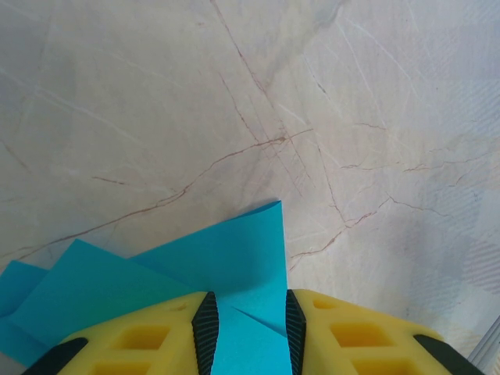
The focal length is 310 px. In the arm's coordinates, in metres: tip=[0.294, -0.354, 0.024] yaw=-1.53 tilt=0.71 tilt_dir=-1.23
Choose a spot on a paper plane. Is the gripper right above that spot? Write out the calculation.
Paper plane: at (234, 269)
Spot straight below the gripper: (234, 294)
Gap right in the picture ≈ 0.000 m
Gap up in the picture ≈ 0.008 m
Picture right, in the arm's axes = (cos(yaw), sin(yaw)) = (cos(-1.53), sin(-1.53)) = (0.041, -0.999)
Picture up, in the arm's axes = (-sin(yaw), cos(yaw)) = (0.999, 0.041)
Move = gap right * picture right + gap up * picture up = 0.000 * (0.041, -0.999) + 0.008 * (0.999, 0.041) = (0.008, 0.000) m
Target = tip + move = (0.294, -0.354) + (0.008, 0.000) = (0.302, -0.354) m
Distance to move = sqrt(0.008^2 + 0.000^2) = 0.008 m
Lined up (within 0.02 m)? 0.008 < 0.02, so yes
